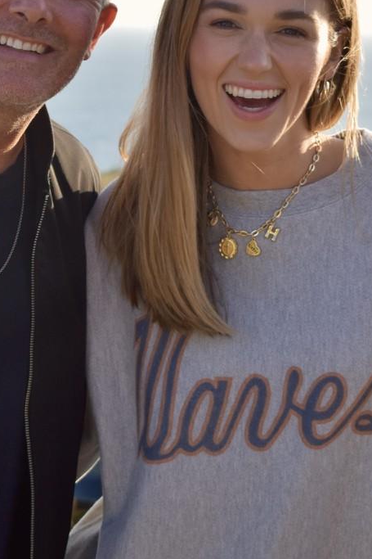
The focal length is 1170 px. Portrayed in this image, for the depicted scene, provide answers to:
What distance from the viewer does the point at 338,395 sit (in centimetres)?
239

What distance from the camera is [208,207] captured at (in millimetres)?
2644

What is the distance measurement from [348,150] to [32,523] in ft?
3.47

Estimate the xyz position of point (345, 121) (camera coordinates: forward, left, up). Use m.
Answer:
(2.69, -0.37, 0.36)

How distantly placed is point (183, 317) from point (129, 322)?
0.56 ft

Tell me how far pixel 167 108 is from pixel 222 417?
0.71 m

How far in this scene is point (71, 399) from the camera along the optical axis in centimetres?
261

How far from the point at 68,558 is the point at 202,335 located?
2.30 feet

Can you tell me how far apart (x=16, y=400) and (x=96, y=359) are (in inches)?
7.9

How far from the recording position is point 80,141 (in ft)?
10.4

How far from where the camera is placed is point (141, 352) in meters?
2.57

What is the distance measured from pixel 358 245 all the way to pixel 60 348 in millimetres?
689

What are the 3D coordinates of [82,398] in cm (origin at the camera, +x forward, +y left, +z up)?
(265, 23, -27)

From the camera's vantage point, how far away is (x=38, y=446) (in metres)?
2.53

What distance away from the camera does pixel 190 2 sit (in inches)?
99.7

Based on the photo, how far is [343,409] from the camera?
2.39 metres

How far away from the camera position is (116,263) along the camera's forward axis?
2646 millimetres

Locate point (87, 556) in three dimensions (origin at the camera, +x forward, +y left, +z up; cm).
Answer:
(277, 23, -64)
